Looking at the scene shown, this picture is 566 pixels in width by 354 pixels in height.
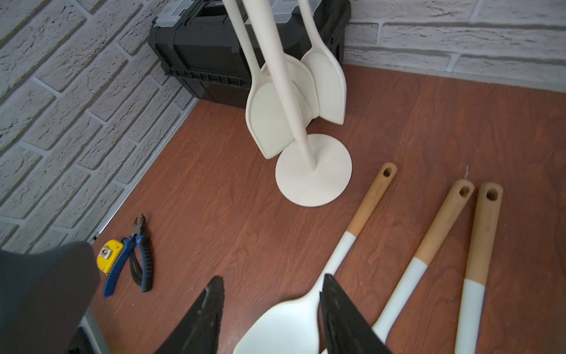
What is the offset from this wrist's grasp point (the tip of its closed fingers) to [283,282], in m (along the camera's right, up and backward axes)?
(0.016, -0.108, -0.214)

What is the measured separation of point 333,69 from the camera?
0.243 m

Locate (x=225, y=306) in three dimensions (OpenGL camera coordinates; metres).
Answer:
(-0.076, -0.201, -0.322)

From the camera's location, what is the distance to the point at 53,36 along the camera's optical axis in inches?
14.99

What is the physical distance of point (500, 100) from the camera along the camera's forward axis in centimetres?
31.9

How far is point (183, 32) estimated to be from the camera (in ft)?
1.280

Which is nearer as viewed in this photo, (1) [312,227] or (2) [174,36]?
(1) [312,227]

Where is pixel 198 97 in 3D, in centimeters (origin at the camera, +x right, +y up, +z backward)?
(-21.7, 20.8, -58.4)

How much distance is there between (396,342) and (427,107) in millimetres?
343

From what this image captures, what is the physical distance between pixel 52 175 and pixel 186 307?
421mm

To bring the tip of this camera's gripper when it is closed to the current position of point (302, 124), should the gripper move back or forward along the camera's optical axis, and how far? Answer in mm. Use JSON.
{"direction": "forward", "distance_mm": 169}

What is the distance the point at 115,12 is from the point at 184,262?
53.2 cm

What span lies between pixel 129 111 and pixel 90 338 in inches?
18.46

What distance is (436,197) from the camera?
0.292 m

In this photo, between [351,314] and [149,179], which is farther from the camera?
[149,179]

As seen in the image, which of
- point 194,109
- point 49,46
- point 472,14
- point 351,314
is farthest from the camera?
point 194,109

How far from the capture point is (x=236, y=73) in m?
0.380

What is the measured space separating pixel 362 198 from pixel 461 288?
0.152m

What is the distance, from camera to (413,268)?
0.836 ft

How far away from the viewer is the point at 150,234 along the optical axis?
1.418 feet

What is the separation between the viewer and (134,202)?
0.487 metres

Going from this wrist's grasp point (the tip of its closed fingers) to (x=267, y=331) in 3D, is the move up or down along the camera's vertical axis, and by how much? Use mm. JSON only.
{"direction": "down", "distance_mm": 150}

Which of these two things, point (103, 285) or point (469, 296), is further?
point (103, 285)

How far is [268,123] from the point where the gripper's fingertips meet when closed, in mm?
212

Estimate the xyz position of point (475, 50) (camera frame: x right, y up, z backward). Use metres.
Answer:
(0.345, 0.195, -0.337)

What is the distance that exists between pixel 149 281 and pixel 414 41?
0.659m

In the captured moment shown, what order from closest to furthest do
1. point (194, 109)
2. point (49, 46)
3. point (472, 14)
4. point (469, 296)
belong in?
point (469, 296) → point (472, 14) → point (49, 46) → point (194, 109)
